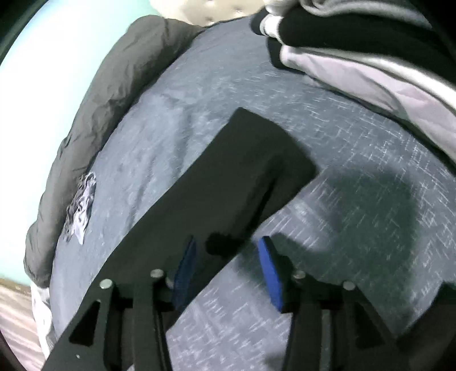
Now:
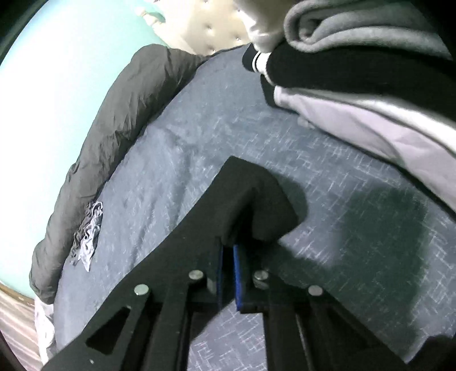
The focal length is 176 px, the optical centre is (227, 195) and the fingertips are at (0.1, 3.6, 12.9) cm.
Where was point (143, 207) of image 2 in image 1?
[141, 167]
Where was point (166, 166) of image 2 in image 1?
[165, 126]
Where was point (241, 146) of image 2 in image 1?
[247, 100]
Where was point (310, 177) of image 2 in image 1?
[318, 125]
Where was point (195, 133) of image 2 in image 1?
[195, 94]
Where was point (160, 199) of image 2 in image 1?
[160, 156]
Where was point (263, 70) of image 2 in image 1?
[273, 32]
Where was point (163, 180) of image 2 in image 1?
[162, 138]
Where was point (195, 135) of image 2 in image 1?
[196, 96]
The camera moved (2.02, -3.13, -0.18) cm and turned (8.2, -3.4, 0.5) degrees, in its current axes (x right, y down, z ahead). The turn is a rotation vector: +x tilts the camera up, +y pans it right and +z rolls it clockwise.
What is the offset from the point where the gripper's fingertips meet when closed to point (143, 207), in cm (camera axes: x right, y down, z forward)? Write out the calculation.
Match in image 1: (141, 167)
Lens distortion: too large to triangulate
Estimated depth ≈ 32.2 cm
Right of the camera ≈ -16.8 cm
Down from the camera ≈ 2.3 cm
From the fingertips = (right, down, depth) - fingertips = (-16.8, 2.3, 32.2) - (0.1, 3.6, 12.9) = (-16.9, -1.3, 19.3) cm
Would closing now pinch that exact spot? no
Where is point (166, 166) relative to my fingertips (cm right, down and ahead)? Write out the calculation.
Match in image 1: (165, 126)
Lens distortion: too large to triangulate
Estimated depth ≈ 34.0 cm
Right of the camera ≈ -12.5 cm
Down from the camera ≈ -5.9 cm
From the fingertips = (right, down, depth) - fingertips = (-12.5, -5.9, 34.0) - (0.1, 3.6, 12.9) = (-12.6, -9.5, 21.1) cm
Would closing now pinch that exact spot? no
